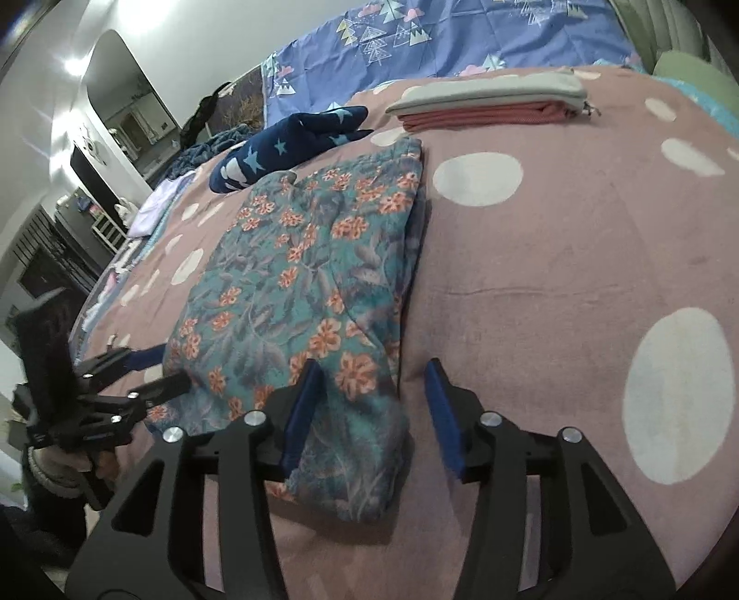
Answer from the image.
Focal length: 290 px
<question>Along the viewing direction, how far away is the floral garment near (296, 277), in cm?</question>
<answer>17.0 cm</answer>
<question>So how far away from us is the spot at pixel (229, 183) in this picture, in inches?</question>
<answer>21.5 in</answer>
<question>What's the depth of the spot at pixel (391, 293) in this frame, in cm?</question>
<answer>13.8 cm</answer>
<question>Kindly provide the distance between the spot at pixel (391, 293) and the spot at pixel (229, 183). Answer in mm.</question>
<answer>578 mm</answer>
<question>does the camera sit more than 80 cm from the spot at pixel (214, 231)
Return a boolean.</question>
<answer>false</answer>
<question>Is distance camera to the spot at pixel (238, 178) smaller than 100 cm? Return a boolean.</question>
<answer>true</answer>
